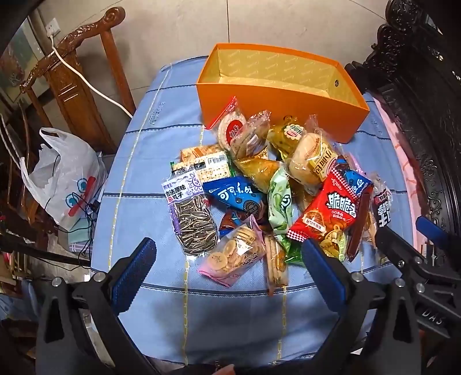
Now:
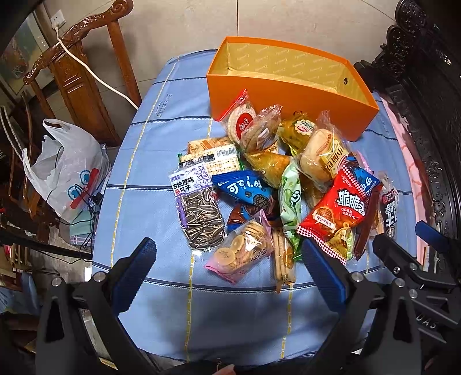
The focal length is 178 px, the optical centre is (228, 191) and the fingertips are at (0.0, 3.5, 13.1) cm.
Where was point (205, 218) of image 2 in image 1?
[197, 224]
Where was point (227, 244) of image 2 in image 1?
[220, 248]
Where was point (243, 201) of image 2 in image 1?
[233, 207]
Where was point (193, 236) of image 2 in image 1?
[187, 242]
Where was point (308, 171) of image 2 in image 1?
[297, 175]
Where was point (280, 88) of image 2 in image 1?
[270, 93]
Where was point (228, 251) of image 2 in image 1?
[221, 255]
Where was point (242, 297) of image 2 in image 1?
[237, 300]
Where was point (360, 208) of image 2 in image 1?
[351, 210]
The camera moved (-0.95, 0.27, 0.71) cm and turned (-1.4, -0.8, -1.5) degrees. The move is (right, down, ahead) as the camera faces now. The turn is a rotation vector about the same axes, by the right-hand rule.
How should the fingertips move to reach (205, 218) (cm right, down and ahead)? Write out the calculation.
Match in image 1: (197, 224)
Lens distortion: small
With the camera's turn undone = (197, 224) rotated by (1.4, 0.8, 1.5) degrees = (199, 219)
Shift in x = 199 − 205 = -6 px, too small to triangulate
Depth ≈ 25.8 cm
Right of the camera = (x − centre x) × depth / focal length = (205 − 228) × 25.8 / 178 = -3.3 cm
Down from the camera = (y − centre y) × depth / focal length = (218 − 191) × 25.8 / 178 = 3.9 cm
From the fingertips = (right, down, depth) − fingertips = (-3.3, 3.9, 25.8) − (0.0, 3.5, 13.1) = (-3.3, 0.4, 12.7) cm
Between the fingers? no
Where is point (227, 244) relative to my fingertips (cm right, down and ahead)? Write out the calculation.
Match in image 1: (220, 248)
Lens distortion: small
With the camera's turn undone = (220, 248) rotated by (1.4, 0.8, 1.5) degrees = (221, 243)
Shift in x = 221 − 227 = -6 px, too small to triangulate
Depth ≈ 23.3 cm
Right of the camera = (x − centre x) × depth / focal length = (227 − 228) × 23.3 / 178 = -0.1 cm
Down from the camera = (y − centre y) × depth / focal length = (244 − 191) × 23.3 / 178 = 6.9 cm
From the fingertips = (right, down, depth) − fingertips = (-0.1, 6.9, 23.3) − (0.0, 3.5, 13.1) = (-0.1, 3.4, 10.2) cm
Between the fingers? no
